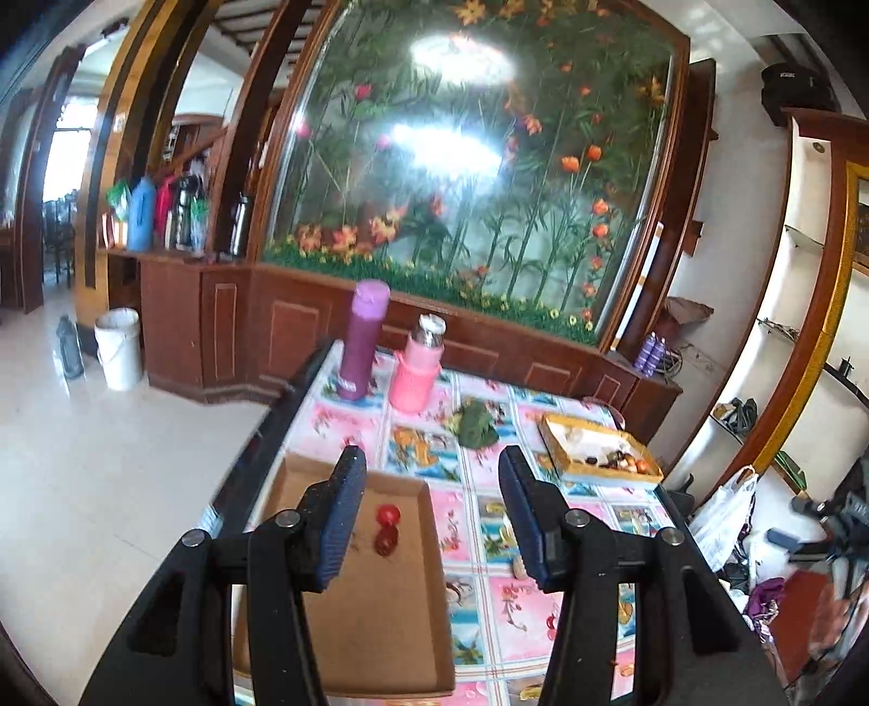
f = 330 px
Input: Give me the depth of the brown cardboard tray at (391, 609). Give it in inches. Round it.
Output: About 12 in.
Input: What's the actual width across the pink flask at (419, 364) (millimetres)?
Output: The pink flask at (419, 364): about 82 mm.
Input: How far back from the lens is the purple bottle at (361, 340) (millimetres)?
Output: 583 mm or so.
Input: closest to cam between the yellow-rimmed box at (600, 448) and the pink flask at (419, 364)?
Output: The pink flask is closer.
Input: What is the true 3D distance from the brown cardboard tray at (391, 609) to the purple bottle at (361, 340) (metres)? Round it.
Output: My estimate is 0.43 m.
